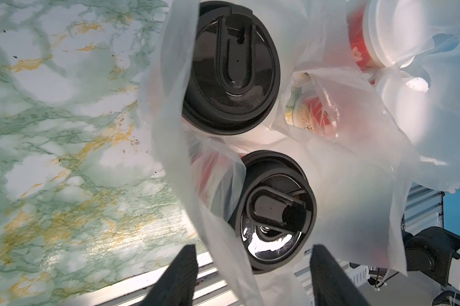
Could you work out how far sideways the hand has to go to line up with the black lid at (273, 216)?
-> 1.9cm to the right
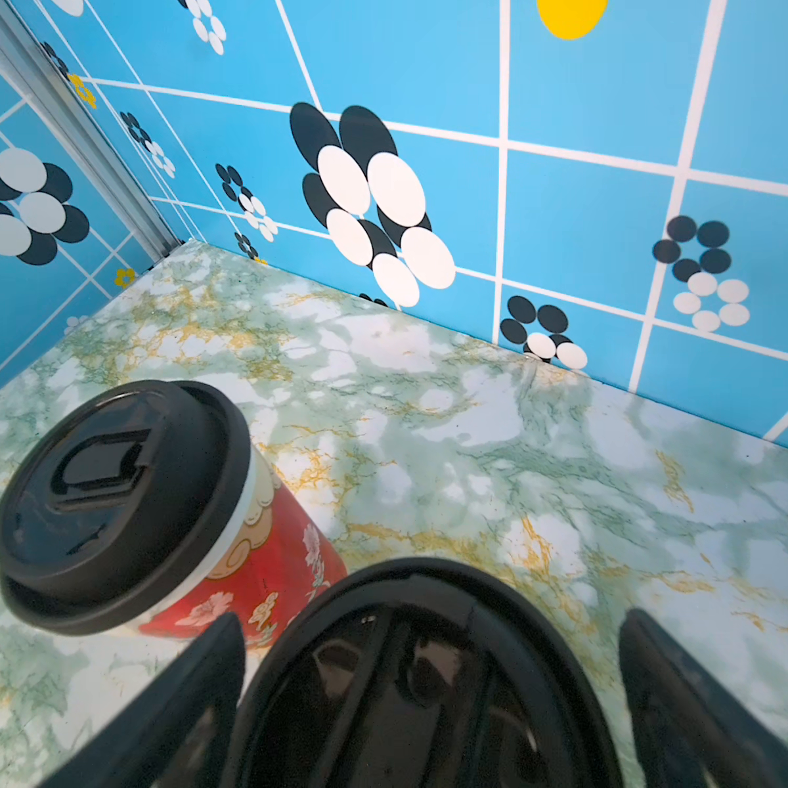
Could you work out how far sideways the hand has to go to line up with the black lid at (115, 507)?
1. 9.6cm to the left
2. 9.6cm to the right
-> 1
